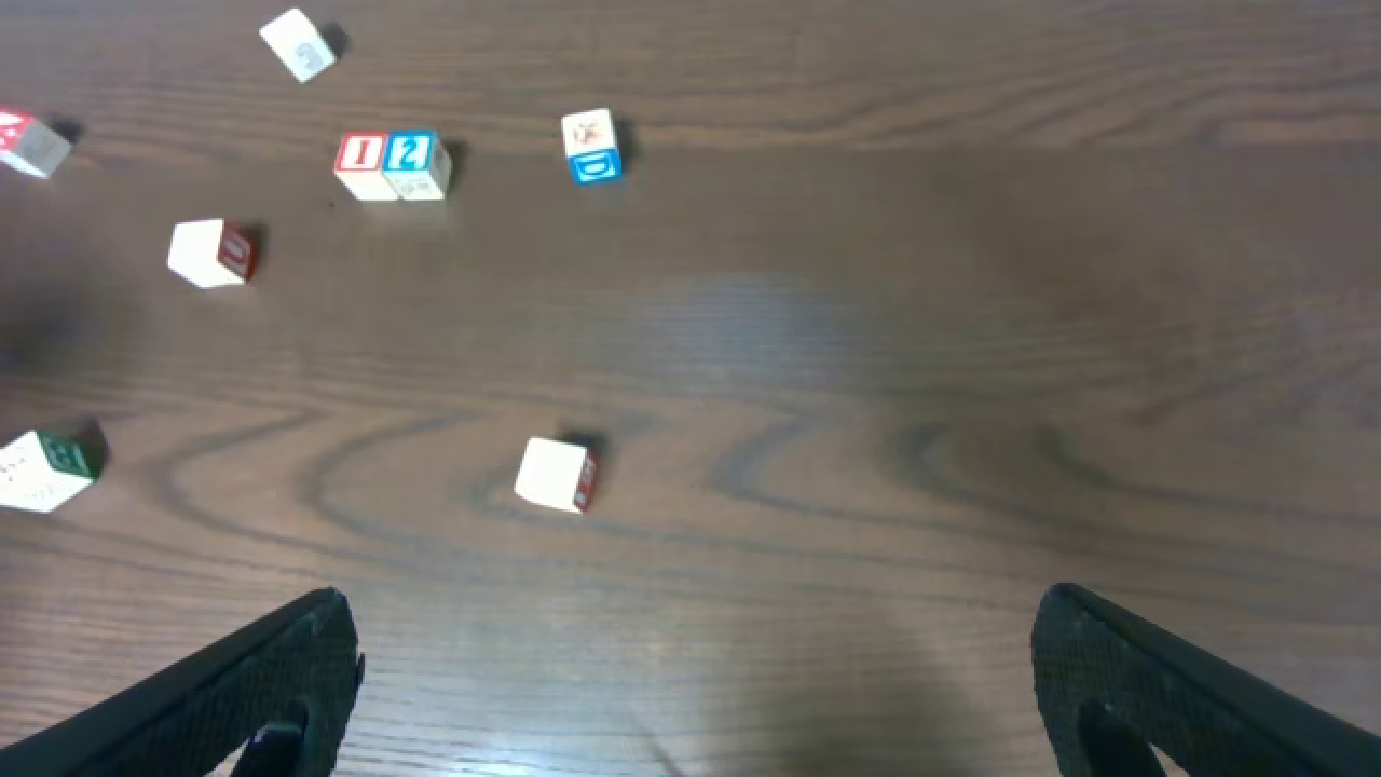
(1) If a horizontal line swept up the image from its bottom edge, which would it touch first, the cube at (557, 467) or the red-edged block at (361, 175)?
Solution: The cube.
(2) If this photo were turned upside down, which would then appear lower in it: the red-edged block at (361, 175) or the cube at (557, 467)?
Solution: The red-edged block.
